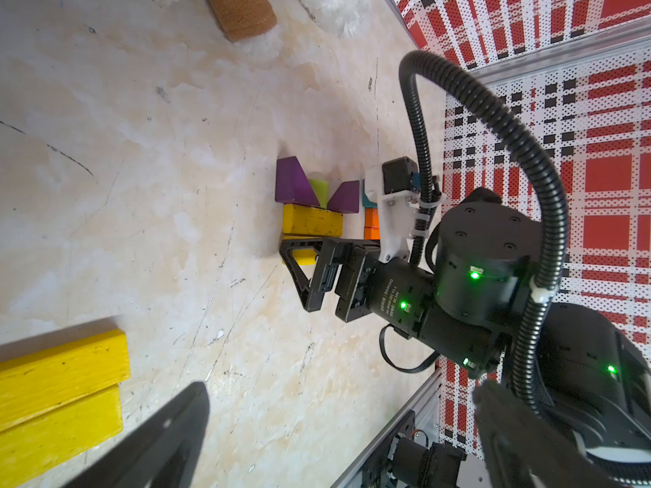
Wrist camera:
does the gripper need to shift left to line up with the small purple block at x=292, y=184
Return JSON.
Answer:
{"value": true}
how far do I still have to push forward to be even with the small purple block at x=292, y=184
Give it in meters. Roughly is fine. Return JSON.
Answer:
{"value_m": 0.21}
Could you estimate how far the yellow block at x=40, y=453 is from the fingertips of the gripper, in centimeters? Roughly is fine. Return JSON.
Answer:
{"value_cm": 19}
